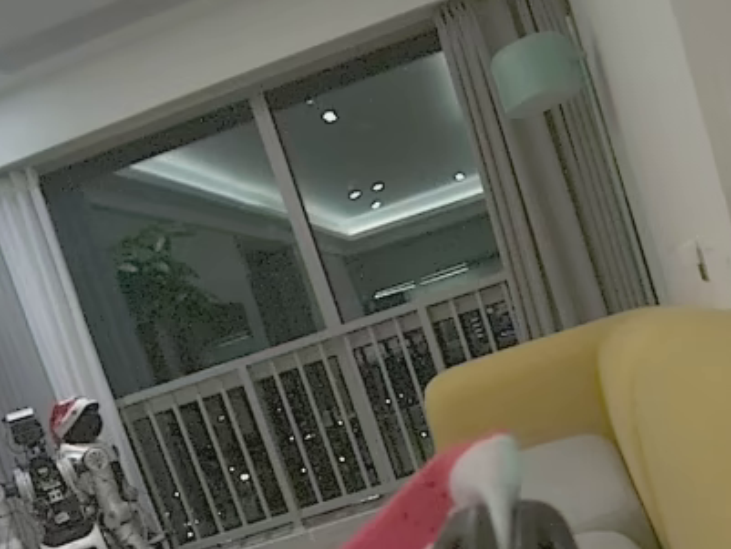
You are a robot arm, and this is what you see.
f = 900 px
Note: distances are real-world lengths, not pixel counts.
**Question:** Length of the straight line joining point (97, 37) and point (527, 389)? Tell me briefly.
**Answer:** Approximately 7.1 ft.

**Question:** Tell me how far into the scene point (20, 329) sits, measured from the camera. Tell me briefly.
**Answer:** 13.0 ft from the camera.

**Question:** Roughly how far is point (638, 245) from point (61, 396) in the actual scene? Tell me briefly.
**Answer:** approx 8.0 ft

